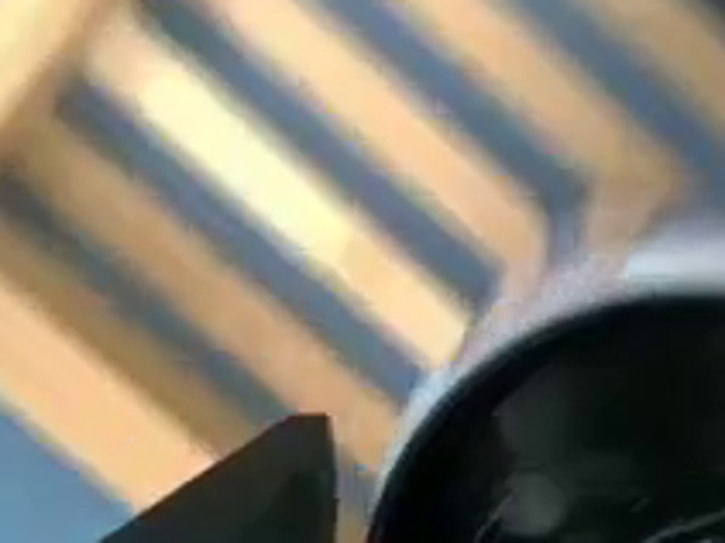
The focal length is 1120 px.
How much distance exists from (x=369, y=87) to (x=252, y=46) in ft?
0.081

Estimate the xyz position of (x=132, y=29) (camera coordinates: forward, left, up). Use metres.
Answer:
(0.244, 0.044, 0.048)

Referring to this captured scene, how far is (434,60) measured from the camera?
234mm

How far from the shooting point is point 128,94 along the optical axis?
0.808 feet

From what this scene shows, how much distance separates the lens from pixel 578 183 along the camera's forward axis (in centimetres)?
23.2

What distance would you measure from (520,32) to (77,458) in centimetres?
12.0

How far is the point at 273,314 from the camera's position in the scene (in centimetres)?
24.6

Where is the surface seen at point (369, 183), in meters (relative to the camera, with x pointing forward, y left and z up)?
(0.239, -0.003, 0.018)

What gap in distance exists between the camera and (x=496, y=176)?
0.235 m

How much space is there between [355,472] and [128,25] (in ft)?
0.335

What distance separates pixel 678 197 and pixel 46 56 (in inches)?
5.00

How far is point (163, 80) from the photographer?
0.245 meters

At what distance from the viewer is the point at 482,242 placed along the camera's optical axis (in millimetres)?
236

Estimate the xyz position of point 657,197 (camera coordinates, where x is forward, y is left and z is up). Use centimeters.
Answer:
(22.9, -6.2, 1.6)

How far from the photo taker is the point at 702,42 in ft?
0.728

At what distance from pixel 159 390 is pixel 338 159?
58 mm

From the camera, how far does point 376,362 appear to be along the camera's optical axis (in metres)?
0.243
